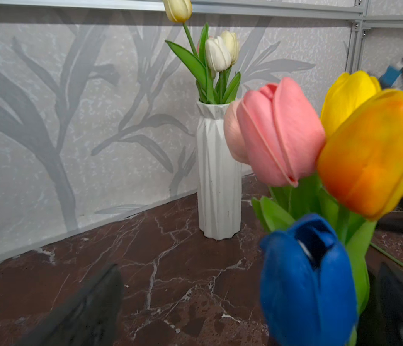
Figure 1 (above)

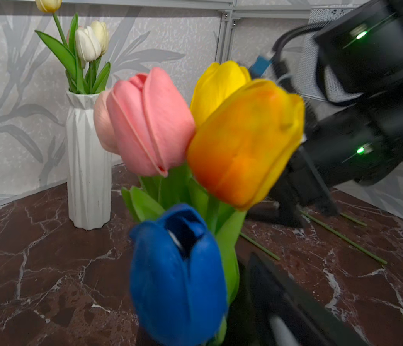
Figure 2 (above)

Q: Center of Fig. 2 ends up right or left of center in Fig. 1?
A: right
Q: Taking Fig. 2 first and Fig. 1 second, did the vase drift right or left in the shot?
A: right
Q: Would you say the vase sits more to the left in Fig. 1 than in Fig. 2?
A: no
